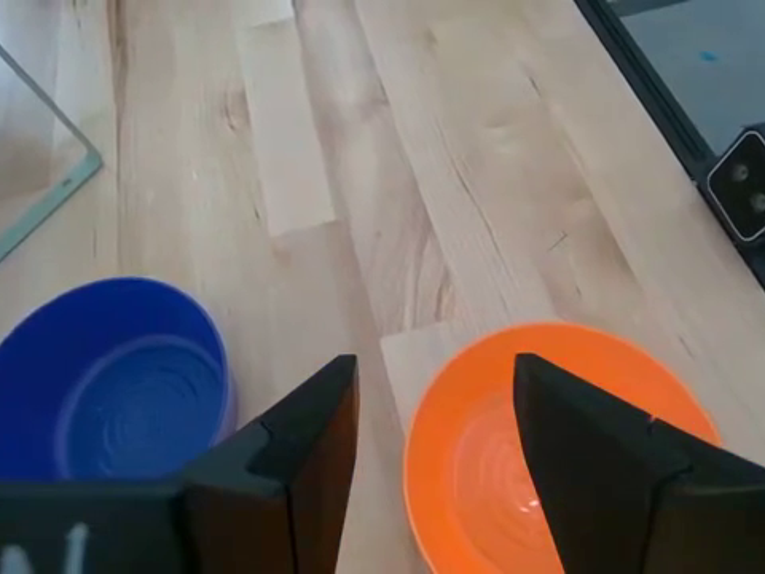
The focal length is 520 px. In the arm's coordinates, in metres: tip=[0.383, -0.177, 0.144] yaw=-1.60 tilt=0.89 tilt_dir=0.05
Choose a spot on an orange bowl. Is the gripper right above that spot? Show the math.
Orange bowl: at (478, 525)
Spot straight below the gripper: (445, 488)
Offset right in the image ≈ 0.013 m
Offset up in the image ≈ -0.013 m
Image right, in the arm's axes = (cos(yaw), sin(yaw)) = (cos(-1.60), sin(-1.60)) = (-0.029, -1.000)
Image up, in the arm's axes = (-sin(yaw), cos(yaw)) = (1.000, -0.029)
Move = offset right · image right + offset up · image up = 0.013 · (-0.029, -1.000) + (-0.013) · (1.000, -0.029) = (-0.013, -0.013) m
Goal = tip + move = (0.383, -0.177) + (-0.013, -0.013) = (0.370, -0.190) m
Distance to move = √((-0.013)² + (-0.013)²) = 0.018 m
Lined up (within 0.02 m)? 0.018 < 0.02, so yes
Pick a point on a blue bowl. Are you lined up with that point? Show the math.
Blue bowl: at (104, 401)
Spot straight below the gripper: (445, 488)
Offset right in the image ≈ -0.172 m
Offset up in the image ≈ 0.047 m
Image right, in the arm's axes = (cos(yaw), sin(yaw)) = (cos(-1.60), sin(-1.60)) = (-0.029, -1.000)
Image up, in the arm's axes = (-sin(yaw), cos(yaw)) = (1.000, -0.029)
Move = offset right · image right + offset up · image up = -0.172 · (-0.029, -1.000) + 0.047 · (1.000, -0.029) = (0.052, 0.171) m
Goal = tip + move = (0.383, -0.177) + (0.052, 0.171) = (0.435, -0.006) m
Distance to move = √(0.052² + 0.171²) = 0.179 m
Lined up (within 0.02 m)? 0.179 ≥ 0.02, so no
